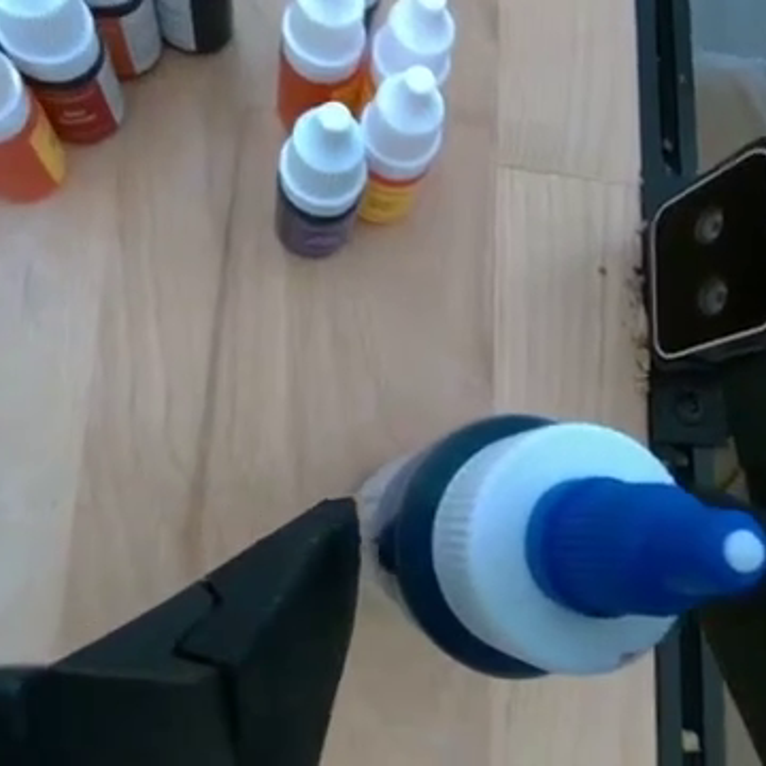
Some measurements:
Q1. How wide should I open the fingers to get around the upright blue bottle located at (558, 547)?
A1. 0.036m

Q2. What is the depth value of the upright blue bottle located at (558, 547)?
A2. 0.066m

